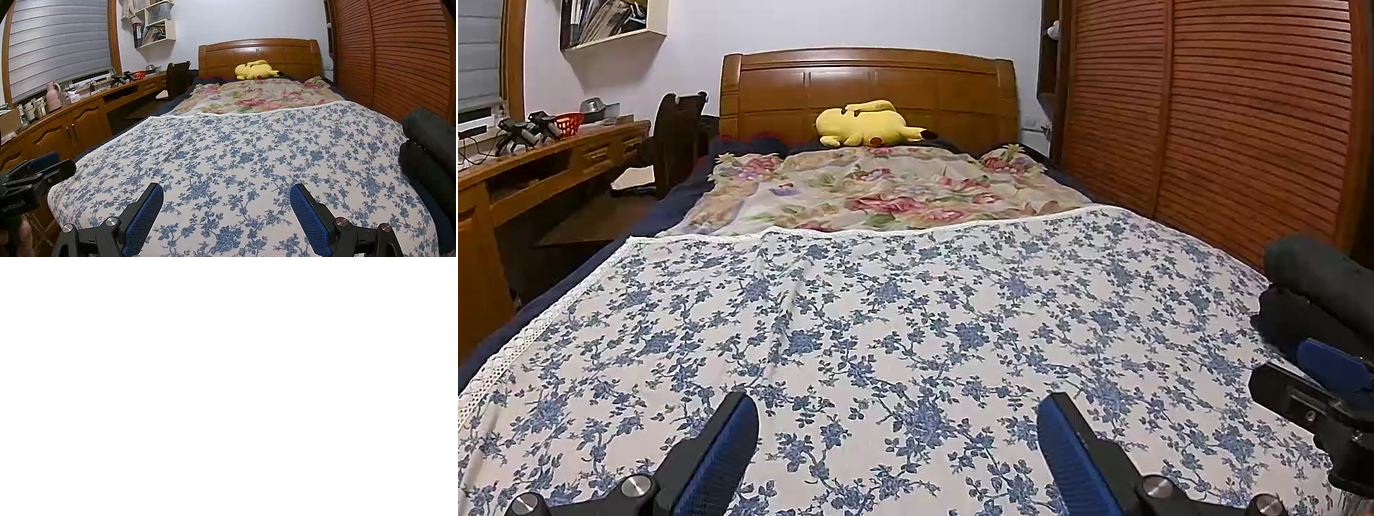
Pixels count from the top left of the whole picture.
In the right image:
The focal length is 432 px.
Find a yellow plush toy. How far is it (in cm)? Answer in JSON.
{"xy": [866, 127], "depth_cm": 168.7}
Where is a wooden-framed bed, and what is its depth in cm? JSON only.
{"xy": [866, 85], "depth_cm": 177.5}
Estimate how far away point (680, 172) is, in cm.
136.1
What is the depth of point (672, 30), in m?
1.579
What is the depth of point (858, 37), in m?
1.752
